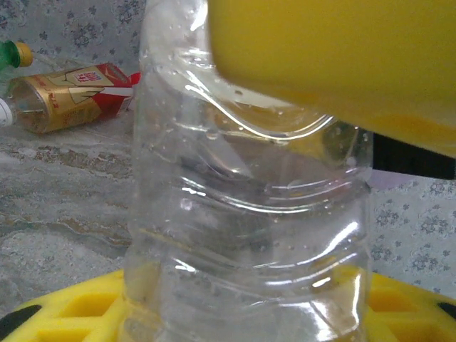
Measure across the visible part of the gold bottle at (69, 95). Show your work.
Real span ~ 6.6 cm
Opposite edges: (66, 71), (74, 125)
Apparent span = sqrt((74 - 66)**2 + (125 - 71)**2) = 55 px
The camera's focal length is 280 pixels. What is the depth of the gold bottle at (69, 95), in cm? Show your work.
Distance = focal length * real span / apparent span = 280 * 6.6 / 55 = 33.6 cm
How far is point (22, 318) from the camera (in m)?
0.059
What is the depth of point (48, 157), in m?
0.332
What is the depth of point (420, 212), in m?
0.590
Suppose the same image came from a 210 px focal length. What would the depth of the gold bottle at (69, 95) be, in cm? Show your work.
Distance = focal length * real span / apparent span = 210 * 6.6 / 55 = 25.2 cm
